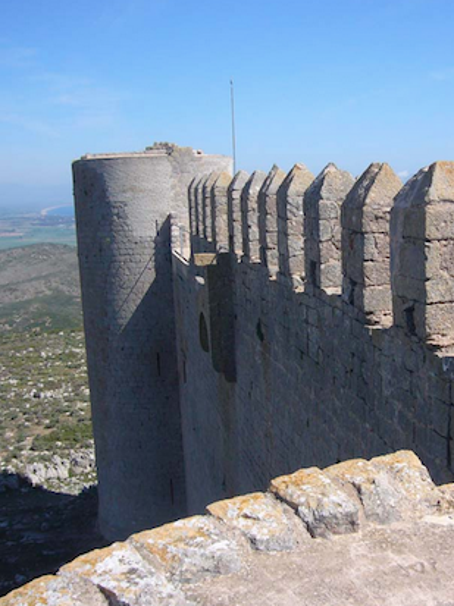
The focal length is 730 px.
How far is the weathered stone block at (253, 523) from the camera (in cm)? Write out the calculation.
Edge pixels: (206, 507), (310, 538)
Real span ≈ 32.8 cm
Apparent span = √((310 - 206)² + (538 - 507)²) = 109 px
Depth = focal length × real span / apparent span = 730 × 32.8 / 109 = 219.7 cm
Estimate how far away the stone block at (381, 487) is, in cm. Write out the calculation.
Edge pixels: (324, 469), (437, 505)
Real span ≈ 39.6 cm
Apparent span = √((437 - 324)² + (505 - 469)²) = 119 px
Depth = focal length × real span / apparent span = 730 × 39.6 / 119 = 242.9 cm
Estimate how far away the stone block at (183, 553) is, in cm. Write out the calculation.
Edge pixels: (130, 538), (251, 552)
Real span ≈ 34.0 cm
Apparent span = √((251 - 130)² + (552 - 538)²) = 122 px
Depth = focal length × real span / apparent span = 730 × 34.0 / 122 = 203.4 cm
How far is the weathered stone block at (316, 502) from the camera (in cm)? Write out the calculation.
Edge pixels: (294, 472), (353, 532)
Real span ≈ 26.3 cm
Apparent span = √((353 - 294)² + (532 - 472)²) = 84 px
Depth = focal length × real span / apparent span = 730 × 26.3 / 84 = 228.6 cm
